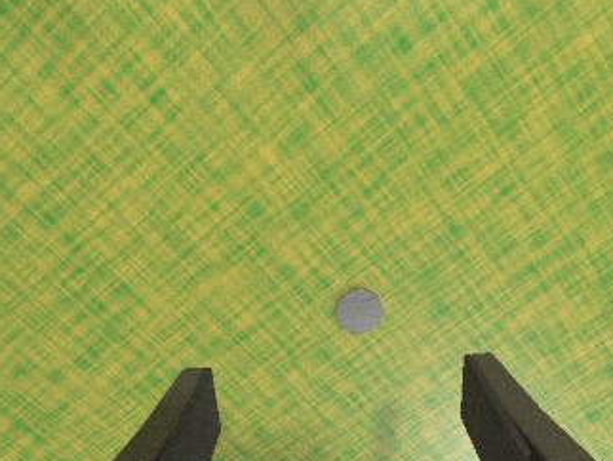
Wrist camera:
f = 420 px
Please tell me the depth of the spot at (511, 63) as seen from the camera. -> Around 16 centimetres.
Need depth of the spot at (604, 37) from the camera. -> The spot at (604, 37) sits about 15 centimetres away.
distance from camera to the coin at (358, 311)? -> Roughly 18 centimetres.
